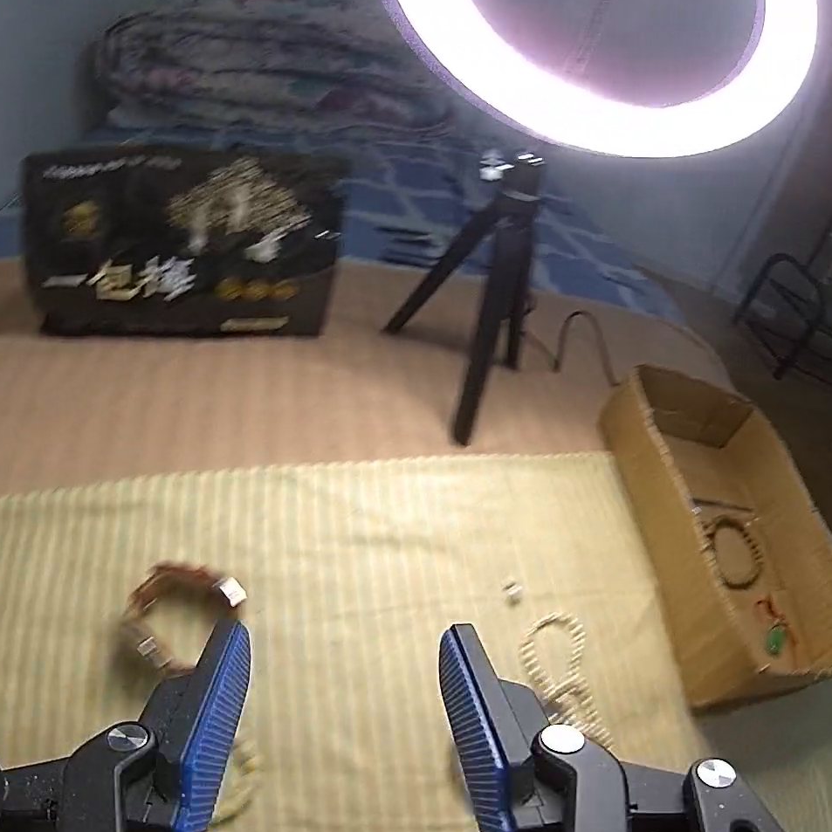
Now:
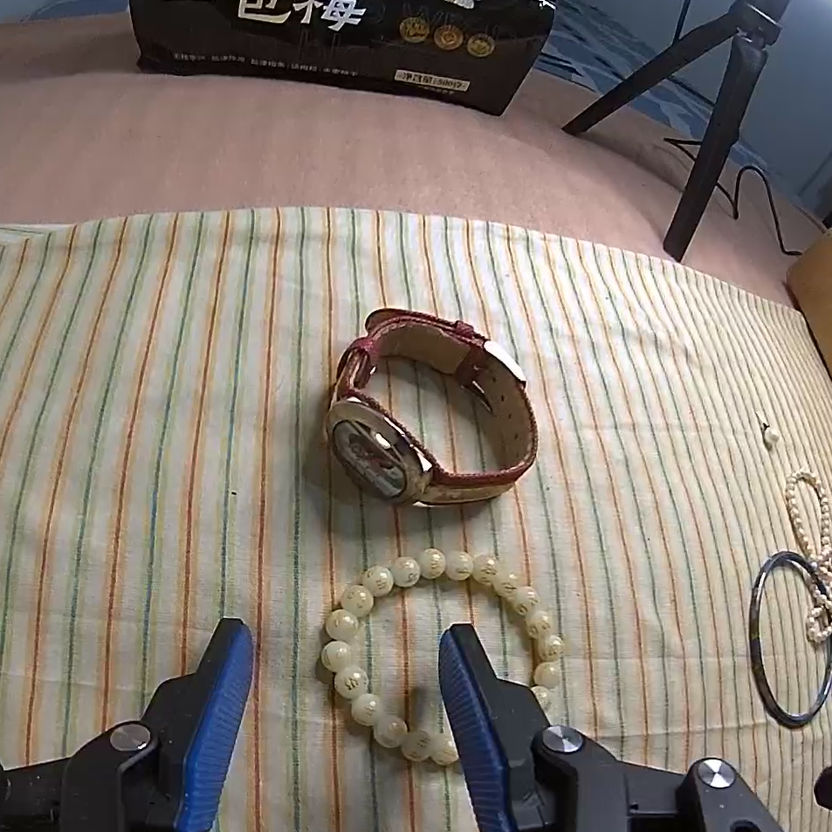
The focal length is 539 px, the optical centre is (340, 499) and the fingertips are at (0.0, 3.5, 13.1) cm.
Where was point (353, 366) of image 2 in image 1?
[134, 604]
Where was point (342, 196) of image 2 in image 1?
[163, 461]
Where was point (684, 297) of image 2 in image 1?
[441, 488]
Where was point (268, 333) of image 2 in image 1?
[101, 577]
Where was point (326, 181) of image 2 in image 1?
[156, 446]
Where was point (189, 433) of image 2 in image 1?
[56, 638]
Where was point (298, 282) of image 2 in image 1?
[120, 540]
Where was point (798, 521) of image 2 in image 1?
[533, 662]
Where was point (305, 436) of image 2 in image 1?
[117, 641]
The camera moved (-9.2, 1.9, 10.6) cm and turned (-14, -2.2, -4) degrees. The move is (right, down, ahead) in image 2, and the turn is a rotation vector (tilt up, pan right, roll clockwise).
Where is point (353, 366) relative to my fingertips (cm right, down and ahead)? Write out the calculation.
Same point in image 1: (134, 604)
Lens distortion: too large to triangulate
Estimated depth ≈ 13.9 cm
Right of the camera = (x - centre x) * depth / focal length = (353 - 340) * 13.9 / 539 = 0.3 cm
Down from the camera = (y - centre y) * depth / focal length = (366 - 499) * 13.9 / 539 = -3.4 cm
Offset = (right, down, depth) - fingertips = (0.3, -3.4, 13.9) - (0.0, 3.5, 13.1) = (0.3, -6.9, 0.8) cm
Is that point where the fingertips would close? no
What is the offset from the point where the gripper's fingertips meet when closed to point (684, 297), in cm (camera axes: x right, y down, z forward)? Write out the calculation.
Same point in image 1: (441, 488)
Lens distortion: too large to triangulate
Estimated depth ≈ 21.8 cm
Right of the camera ≈ 17.5 cm
Down from the camera ≈ -10.2 cm
Offset = (right, down, depth) - fingertips = (17.5, -10.2, 21.8) - (0.0, 3.5, 13.1) = (17.5, -13.7, 8.7) cm
Is that point where the fingertips would close? no
